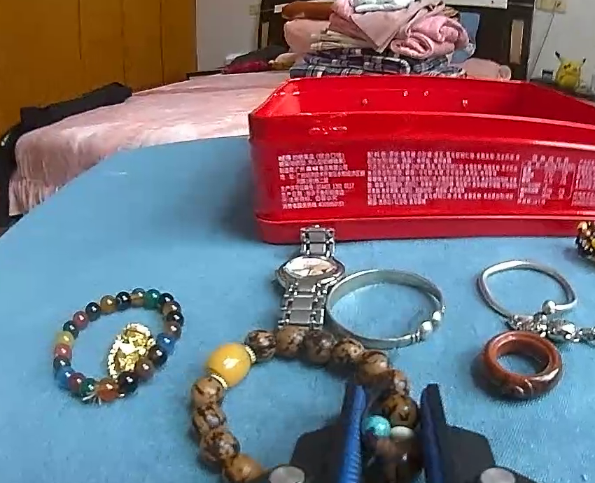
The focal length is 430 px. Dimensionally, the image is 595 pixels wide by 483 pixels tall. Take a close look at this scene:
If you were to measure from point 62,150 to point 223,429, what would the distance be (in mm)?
1228

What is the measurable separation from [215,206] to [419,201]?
139mm

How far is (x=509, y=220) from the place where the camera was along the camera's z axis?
0.689 ft

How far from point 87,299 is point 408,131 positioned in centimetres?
17.7

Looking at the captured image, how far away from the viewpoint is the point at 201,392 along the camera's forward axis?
0.410ft

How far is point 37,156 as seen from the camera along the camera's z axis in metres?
1.25

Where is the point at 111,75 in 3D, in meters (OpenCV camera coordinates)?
(-1.509, -1.311, 2.993)

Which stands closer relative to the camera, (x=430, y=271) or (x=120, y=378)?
(x=120, y=378)

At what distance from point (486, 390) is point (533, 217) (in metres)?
0.12

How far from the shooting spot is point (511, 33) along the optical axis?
193.6 centimetres

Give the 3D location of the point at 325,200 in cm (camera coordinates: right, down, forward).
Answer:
(1.4, -2.0, 21.5)

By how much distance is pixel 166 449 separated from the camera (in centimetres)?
11.5

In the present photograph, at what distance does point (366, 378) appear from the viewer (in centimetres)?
12.5

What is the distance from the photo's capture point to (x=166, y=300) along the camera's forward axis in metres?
0.18

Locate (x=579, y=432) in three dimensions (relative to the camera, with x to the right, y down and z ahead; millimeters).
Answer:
(82, 57, 98)

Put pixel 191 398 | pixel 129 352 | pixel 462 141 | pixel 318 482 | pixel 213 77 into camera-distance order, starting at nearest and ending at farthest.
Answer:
pixel 318 482 → pixel 191 398 → pixel 129 352 → pixel 462 141 → pixel 213 77

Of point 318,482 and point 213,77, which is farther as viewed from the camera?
point 213,77

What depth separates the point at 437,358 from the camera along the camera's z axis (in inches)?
5.44

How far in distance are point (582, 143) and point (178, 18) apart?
12.595 ft

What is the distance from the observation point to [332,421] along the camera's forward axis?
0.393 ft

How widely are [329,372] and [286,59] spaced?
2453 mm

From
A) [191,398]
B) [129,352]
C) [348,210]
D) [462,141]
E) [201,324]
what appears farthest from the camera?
[348,210]

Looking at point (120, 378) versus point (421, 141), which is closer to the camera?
point (120, 378)
